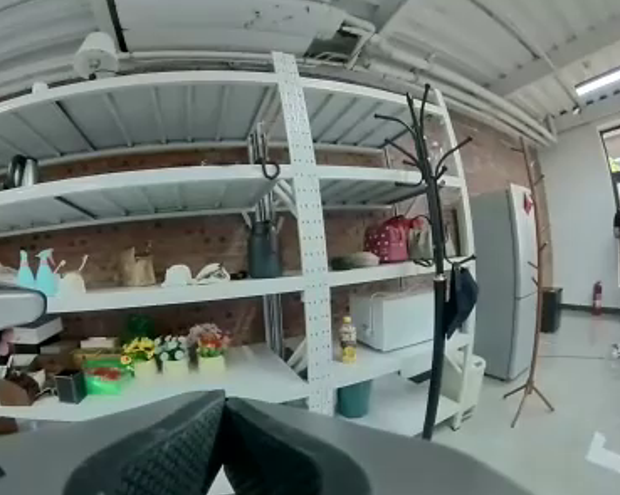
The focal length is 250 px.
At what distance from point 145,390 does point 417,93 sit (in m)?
2.865

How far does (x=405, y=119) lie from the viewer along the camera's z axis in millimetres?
1497

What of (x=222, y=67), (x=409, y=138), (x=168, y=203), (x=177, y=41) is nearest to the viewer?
(x=168, y=203)

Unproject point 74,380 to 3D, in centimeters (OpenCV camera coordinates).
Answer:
(-80.5, 47.4, 56.8)

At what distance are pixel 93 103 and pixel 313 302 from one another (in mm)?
1228

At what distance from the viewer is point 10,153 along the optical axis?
0.737 m

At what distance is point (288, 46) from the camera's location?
5.002 feet

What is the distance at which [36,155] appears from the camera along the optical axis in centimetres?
87.3

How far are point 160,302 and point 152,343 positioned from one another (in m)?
0.388

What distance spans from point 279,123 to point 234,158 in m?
0.347

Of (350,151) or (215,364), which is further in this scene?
(350,151)

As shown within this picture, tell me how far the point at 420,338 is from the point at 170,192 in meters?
1.385

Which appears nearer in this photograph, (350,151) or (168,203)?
(168,203)

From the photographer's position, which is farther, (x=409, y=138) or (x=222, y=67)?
(x=409, y=138)

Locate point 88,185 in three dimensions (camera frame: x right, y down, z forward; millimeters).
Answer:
(-705, -230, 619)

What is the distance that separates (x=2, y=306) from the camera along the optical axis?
9.1cm

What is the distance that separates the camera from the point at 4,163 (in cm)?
77.1

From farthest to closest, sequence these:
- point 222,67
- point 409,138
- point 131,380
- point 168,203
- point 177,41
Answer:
point 409,138 → point 222,67 → point 177,41 → point 168,203 → point 131,380

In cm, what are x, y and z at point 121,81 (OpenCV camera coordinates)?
(-64.3, -65.4, 69.0)

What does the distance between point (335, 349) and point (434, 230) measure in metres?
0.725

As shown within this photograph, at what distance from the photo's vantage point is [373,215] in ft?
6.256

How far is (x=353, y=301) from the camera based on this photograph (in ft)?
4.569

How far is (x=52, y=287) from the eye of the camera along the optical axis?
626 mm
